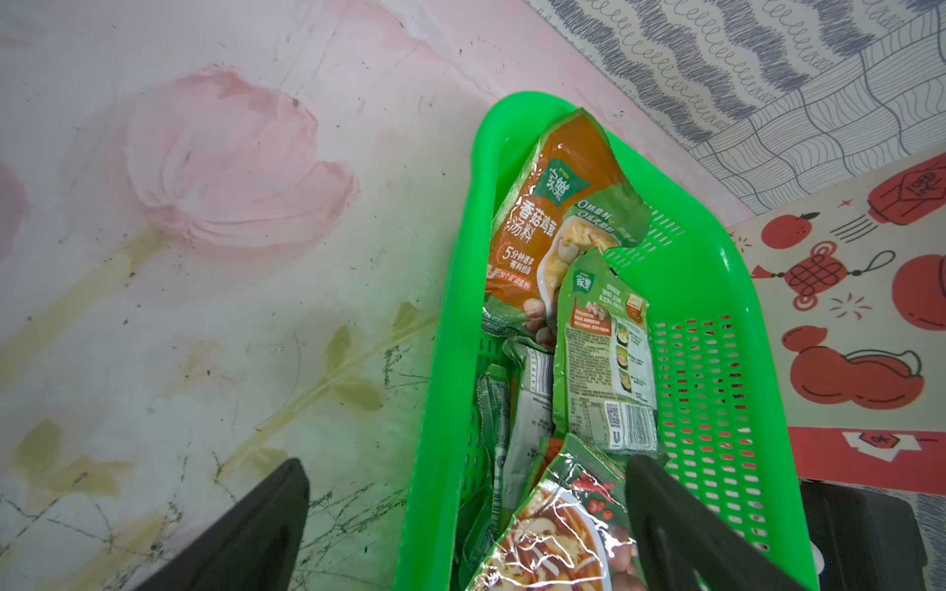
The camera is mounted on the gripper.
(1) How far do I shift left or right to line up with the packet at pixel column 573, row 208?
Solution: 7.8 centimeters to the right.
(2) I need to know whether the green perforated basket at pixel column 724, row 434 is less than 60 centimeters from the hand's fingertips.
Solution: Yes.
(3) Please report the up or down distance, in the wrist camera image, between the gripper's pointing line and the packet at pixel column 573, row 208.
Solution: 2.7 centimeters up.
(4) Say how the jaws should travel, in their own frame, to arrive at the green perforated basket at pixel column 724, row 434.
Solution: 19.0 centimeters to the right, 11.2 centimeters down, 11.0 centimeters forward.
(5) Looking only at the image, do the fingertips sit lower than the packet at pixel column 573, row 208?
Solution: Yes.
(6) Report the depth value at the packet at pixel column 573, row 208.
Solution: 24.3 centimeters.
